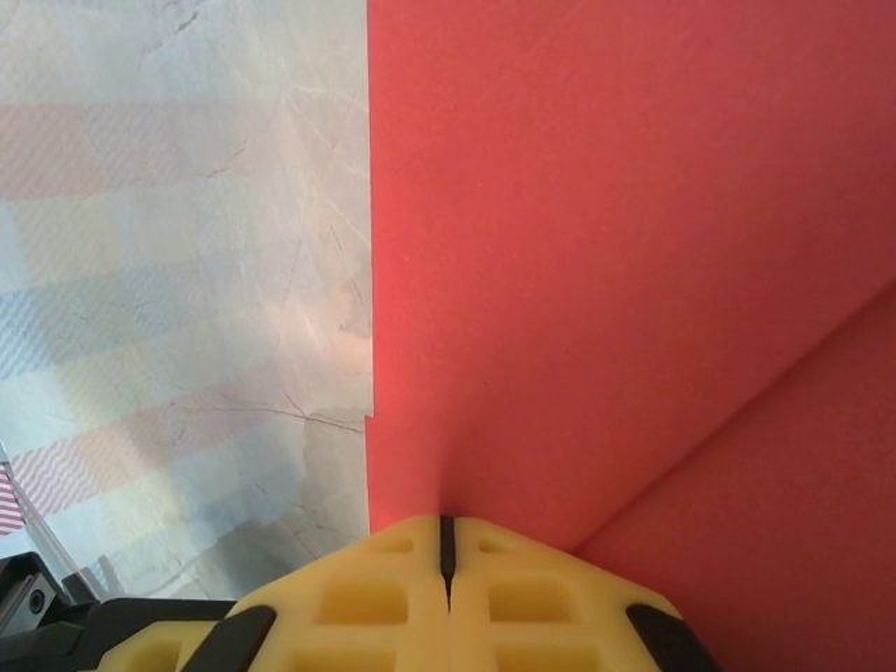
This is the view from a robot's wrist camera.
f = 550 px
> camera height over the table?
About 5.8 centimetres
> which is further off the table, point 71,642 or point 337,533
Point 71,642
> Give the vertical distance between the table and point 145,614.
About 3.3 centimetres
